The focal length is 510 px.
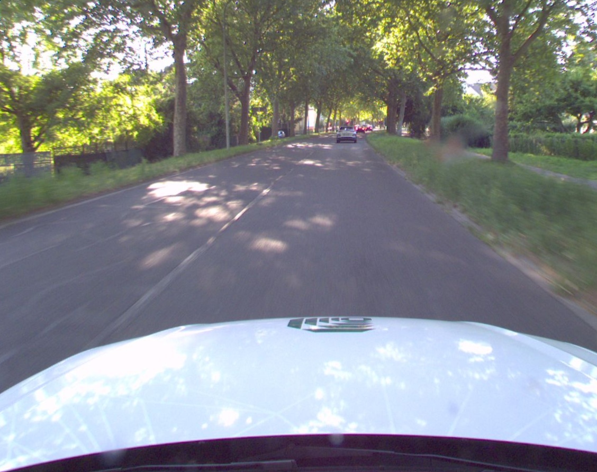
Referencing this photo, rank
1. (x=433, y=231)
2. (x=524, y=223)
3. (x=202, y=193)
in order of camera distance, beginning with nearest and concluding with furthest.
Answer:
(x=524, y=223), (x=433, y=231), (x=202, y=193)

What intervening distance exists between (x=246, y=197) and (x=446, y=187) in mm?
4150

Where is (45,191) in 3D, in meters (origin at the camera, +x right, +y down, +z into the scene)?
(-5.02, -0.93, 10.54)

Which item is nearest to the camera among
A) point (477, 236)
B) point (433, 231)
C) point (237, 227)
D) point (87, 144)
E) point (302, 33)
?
point (477, 236)

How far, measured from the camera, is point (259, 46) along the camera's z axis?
33503 millimetres

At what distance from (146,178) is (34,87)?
14294 millimetres

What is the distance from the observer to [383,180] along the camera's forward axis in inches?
546

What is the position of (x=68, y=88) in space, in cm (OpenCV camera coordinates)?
(-1185, -753, 2608)

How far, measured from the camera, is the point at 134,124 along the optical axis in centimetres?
3330

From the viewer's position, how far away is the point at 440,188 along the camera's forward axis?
10.8m

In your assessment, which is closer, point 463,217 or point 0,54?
point 463,217

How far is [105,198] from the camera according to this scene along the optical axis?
11597 mm

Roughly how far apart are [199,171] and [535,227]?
13.3m

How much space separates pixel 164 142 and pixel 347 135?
1565cm

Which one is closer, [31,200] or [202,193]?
[31,200]

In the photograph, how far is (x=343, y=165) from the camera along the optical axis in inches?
742

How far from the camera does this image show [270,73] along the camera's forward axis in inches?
1654

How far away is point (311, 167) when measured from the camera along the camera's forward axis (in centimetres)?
1845

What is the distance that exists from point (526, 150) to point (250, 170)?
28967mm

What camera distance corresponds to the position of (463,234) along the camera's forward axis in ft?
23.0

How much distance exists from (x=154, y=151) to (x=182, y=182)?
82.3ft

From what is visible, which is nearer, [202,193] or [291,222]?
[291,222]

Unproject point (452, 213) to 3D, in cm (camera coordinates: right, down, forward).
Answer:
(262, -38, 872)
